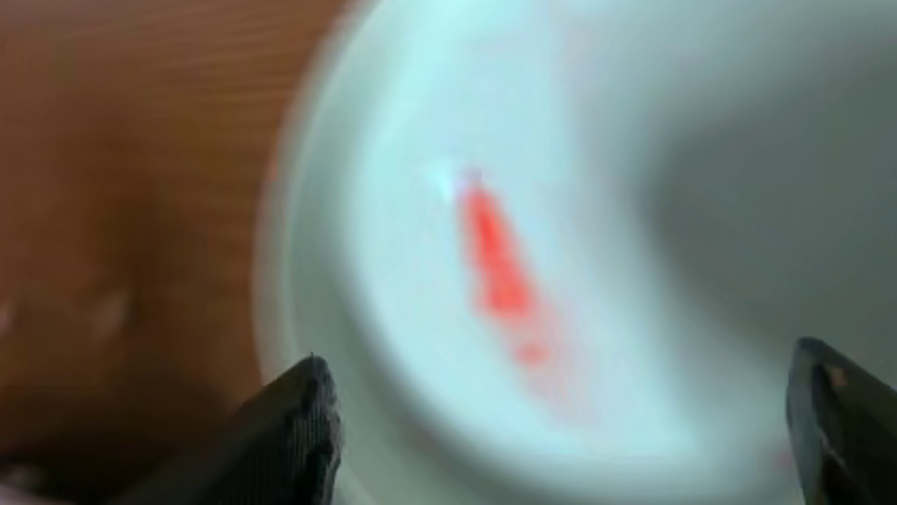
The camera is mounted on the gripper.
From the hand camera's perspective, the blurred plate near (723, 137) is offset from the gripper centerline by 0.7 cm up.
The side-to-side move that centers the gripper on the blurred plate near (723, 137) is 4.2 cm right.
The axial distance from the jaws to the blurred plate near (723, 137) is 7.7 cm.
